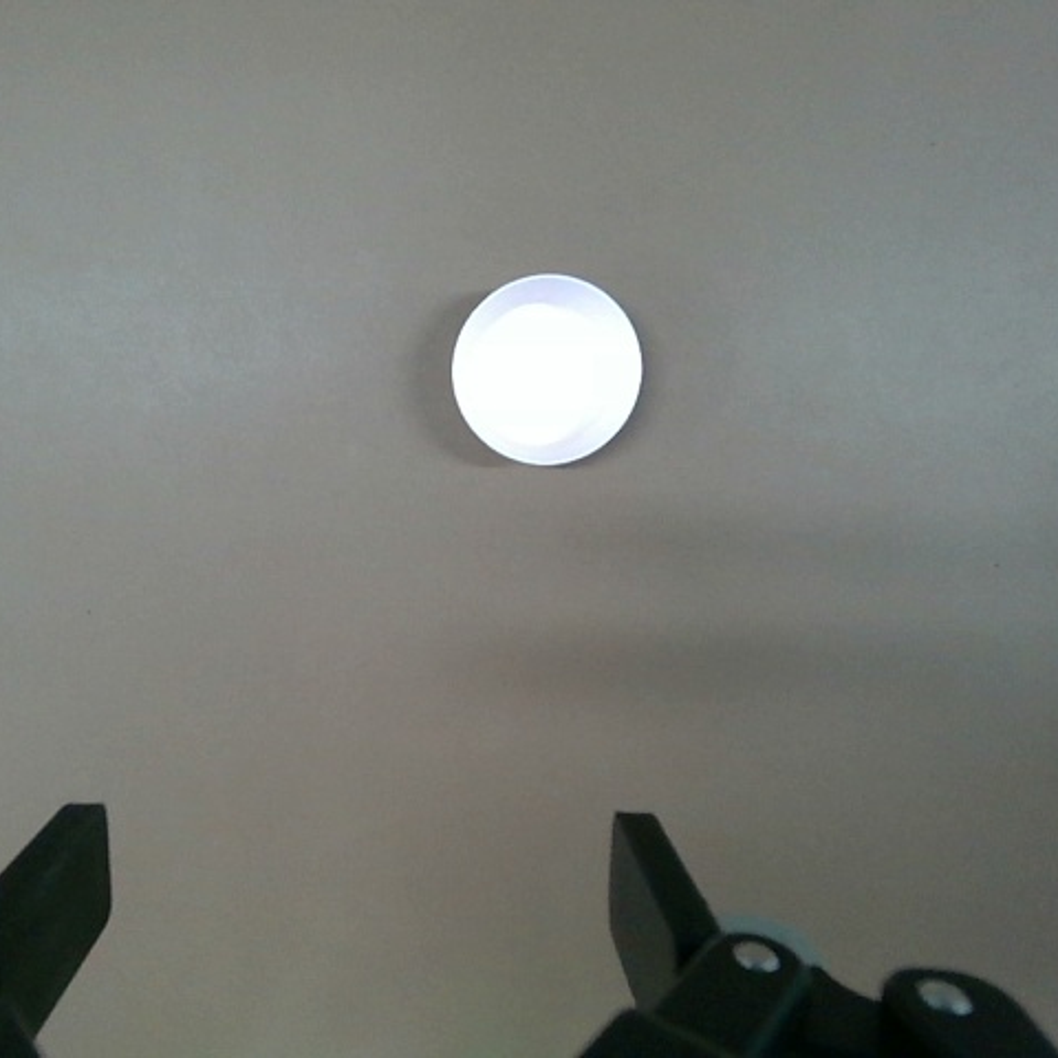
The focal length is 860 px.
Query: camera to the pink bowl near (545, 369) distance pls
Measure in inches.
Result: Around 23.0 in.
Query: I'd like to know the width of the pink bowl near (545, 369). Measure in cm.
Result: Around 12.5 cm.
